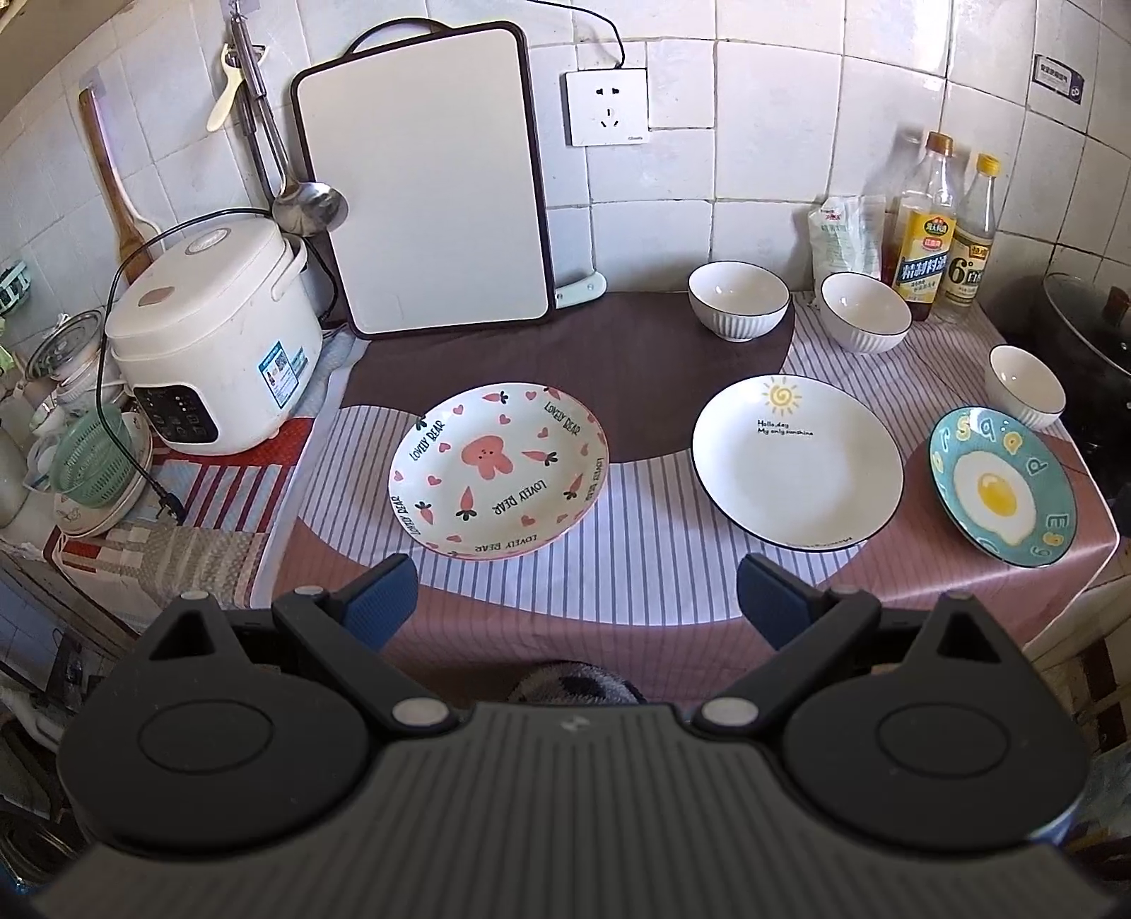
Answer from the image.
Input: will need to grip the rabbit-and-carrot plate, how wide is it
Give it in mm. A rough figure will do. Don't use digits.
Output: two hundred nine millimetres
